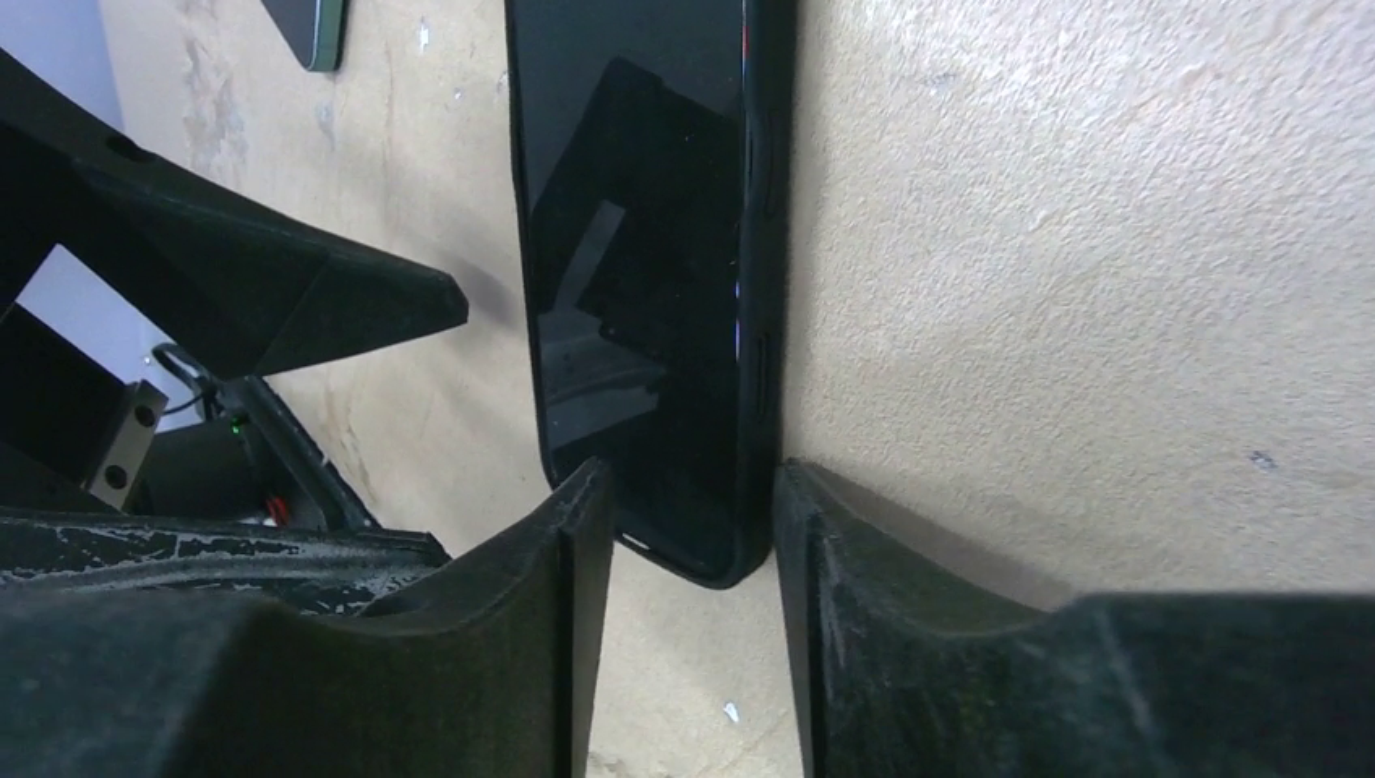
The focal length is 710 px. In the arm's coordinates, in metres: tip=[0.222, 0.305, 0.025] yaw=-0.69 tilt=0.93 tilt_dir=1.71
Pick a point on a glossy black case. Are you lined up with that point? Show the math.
Glossy black case: at (761, 130)
Spot straight below the gripper: (712, 464)
Error right in the image ~ 0.010 m
Error up in the image ~ 0.068 m
Image right, in the arm's axes = (cos(yaw), sin(yaw)) = (cos(-0.69), sin(-0.69)) = (0.771, -0.637)
Image up, in the arm's axes = (-sin(yaw), cos(yaw)) = (0.637, 0.771)
Move = error right * image right + error up * image up = 0.010 * (0.771, -0.637) + 0.068 * (0.637, 0.771) = (0.051, 0.046) m
Goal = tip + move = (0.222, 0.305) + (0.051, 0.046) = (0.273, 0.351) m
Length of the move = sqrt(0.051**2 + 0.046**2) = 0.069 m
Lined up (within 0.02 m)? 0.069 >= 0.02, so no
